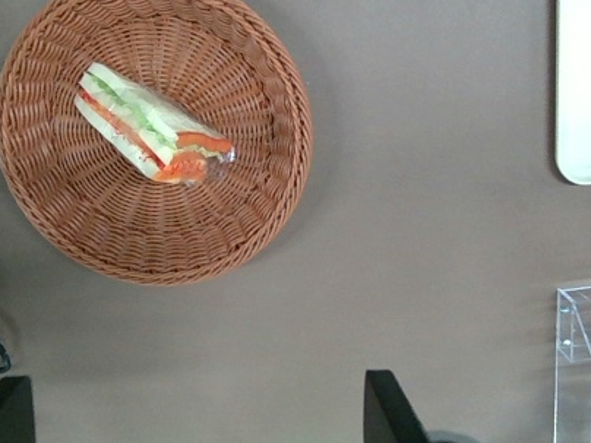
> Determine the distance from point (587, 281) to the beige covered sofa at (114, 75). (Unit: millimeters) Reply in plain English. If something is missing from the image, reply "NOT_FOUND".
NOT_FOUND
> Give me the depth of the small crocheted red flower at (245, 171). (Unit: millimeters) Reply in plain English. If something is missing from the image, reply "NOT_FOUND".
NOT_FOUND
> Locate the round reddish-brown wicker basket with one point. If something is missing from the image, reply "NOT_FOUND".
(245, 217)
> Tell me the distance from the viewpoint to the sandwich at (152, 125). (Unit: millimeters) Reply in plain English. If something is missing from the image, reply "NOT_FOUND".
465 mm, roughly.
